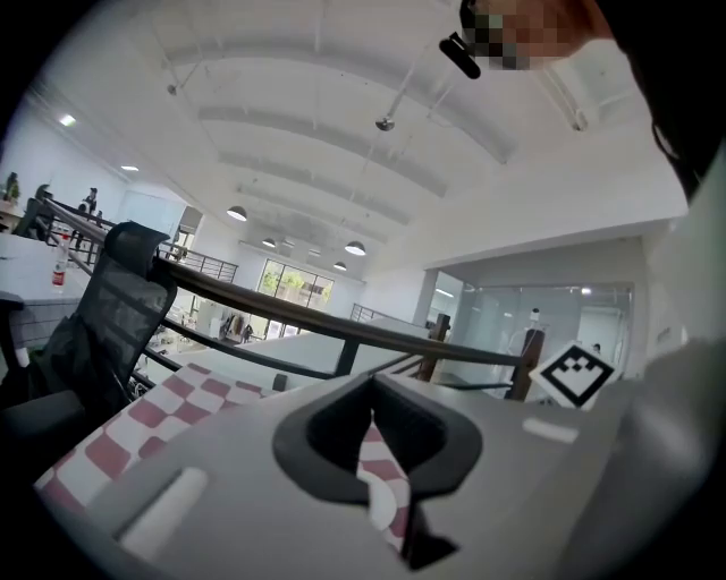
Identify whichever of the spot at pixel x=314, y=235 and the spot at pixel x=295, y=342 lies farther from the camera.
The spot at pixel x=314, y=235

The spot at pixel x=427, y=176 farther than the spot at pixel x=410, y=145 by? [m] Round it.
0.5 m

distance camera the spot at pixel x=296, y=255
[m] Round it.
5.3 m

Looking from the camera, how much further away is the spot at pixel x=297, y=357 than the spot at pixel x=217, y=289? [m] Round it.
1.4 m

